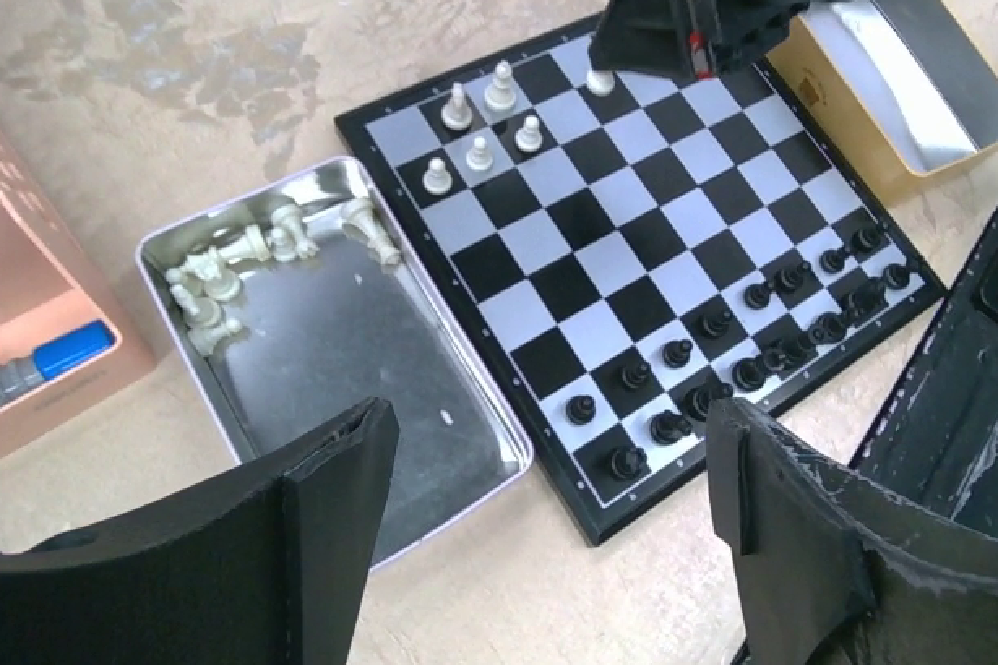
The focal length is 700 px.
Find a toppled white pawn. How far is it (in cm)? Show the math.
Pixel: (359, 211)
Edges: (352, 201), (387, 265)
Apparent size = sqrt((387 - 352)^2 + (265 - 201)^2) = 73 px
Real size: about 4.0 cm
Distance = focal length * real size / apparent size = 700 * 4.0 / 73 = 38.4 cm
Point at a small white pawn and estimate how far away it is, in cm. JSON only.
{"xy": [205, 336], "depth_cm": 34.9}
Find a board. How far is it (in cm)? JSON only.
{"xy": [593, 247], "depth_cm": 41.0}
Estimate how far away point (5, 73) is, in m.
0.393
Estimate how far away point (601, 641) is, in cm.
35.2
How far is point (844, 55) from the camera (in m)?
0.523
